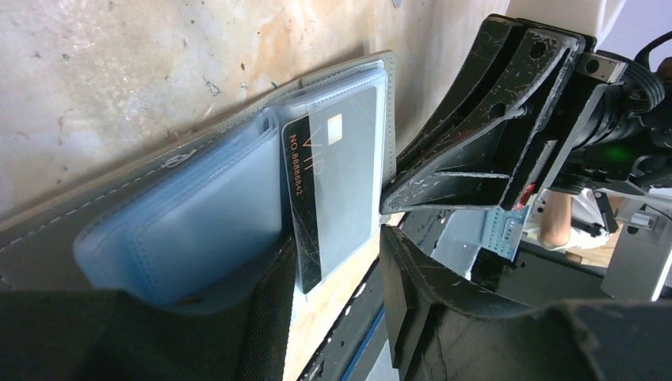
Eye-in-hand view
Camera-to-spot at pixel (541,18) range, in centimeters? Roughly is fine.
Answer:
19 cm
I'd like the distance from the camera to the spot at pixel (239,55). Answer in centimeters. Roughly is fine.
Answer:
10 cm
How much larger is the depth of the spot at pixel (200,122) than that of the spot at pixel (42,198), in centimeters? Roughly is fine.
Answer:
3 cm
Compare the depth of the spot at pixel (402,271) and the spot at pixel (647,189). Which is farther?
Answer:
the spot at pixel (647,189)
